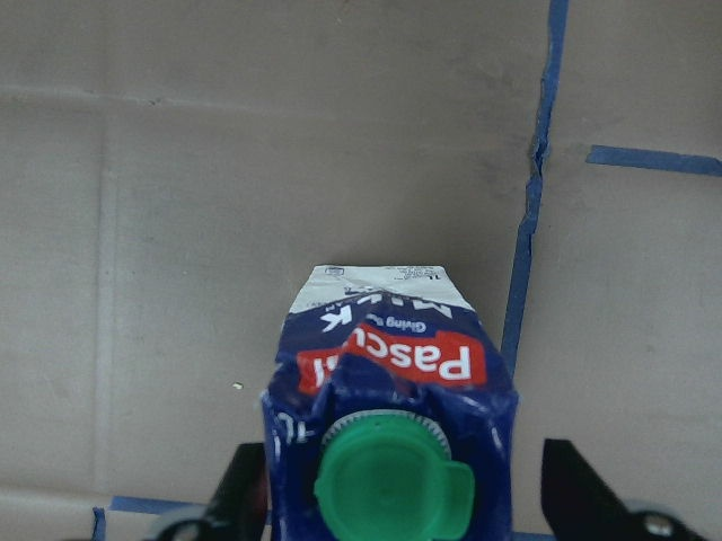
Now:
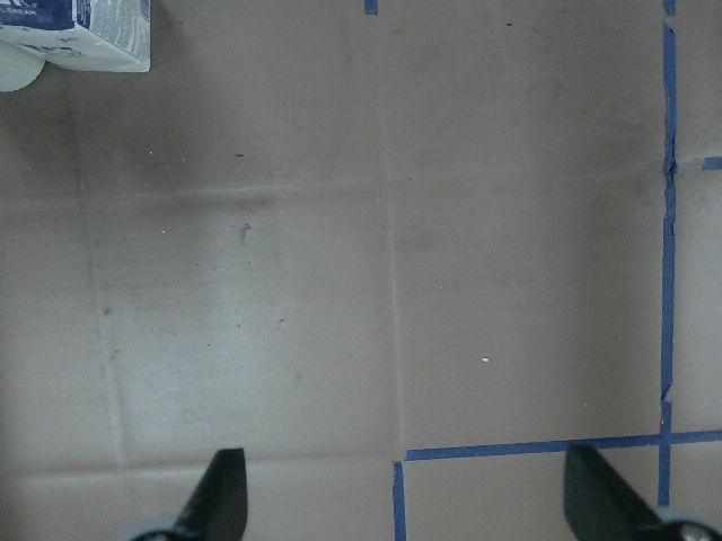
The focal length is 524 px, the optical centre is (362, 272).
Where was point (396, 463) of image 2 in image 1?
[98, 511]
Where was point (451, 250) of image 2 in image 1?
[205, 220]
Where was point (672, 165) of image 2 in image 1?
[543, 147]
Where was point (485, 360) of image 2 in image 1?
[238, 386]
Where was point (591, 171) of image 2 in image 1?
[423, 137]
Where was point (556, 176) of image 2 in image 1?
[371, 135]
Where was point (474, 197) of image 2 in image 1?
[246, 146]
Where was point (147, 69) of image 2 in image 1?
out of view
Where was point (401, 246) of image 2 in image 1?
[130, 201]
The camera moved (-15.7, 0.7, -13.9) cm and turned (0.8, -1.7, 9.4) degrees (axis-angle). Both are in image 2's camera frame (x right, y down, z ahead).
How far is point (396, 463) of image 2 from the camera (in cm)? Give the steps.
In image 1: (98, 511)
Lens distortion: small
With the camera's turn undone = (98, 511) rotated by (-0.8, 1.7, -9.4) degrees = (158, 555)
Parallax in x = 158 − 396 = -238 px
Pixels from centre = 158 − 362 = -204 px
Depth = (focal length × move right − pixels from centre × move ahead) / parallax = (524 × (-15.7) − (-204) × (-13.9)) / (-238) = (-8226.8 − 2835.6) / (-238) = -11062.4 / (-238) = 46.5 cm
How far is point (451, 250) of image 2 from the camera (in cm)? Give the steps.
In image 1: (205, 220)
Lens distortion: small
With the camera's turn undone = (205, 220) rotated by (-0.8, 1.7, -9.4) degrees = (216, 253)
Parallax in x = 216 − 451 = -235 px
Pixels from centre = 216 − 362 = -146 px
Depth = (focal length × move right − pixels from centre × move ahead) / parallax = (524 × (-15.7) − (-146) × (-13.9)) / (-235) = (-8226.8 − 2029.4) / (-235) = -10256.2 / (-235) = 43.6 cm
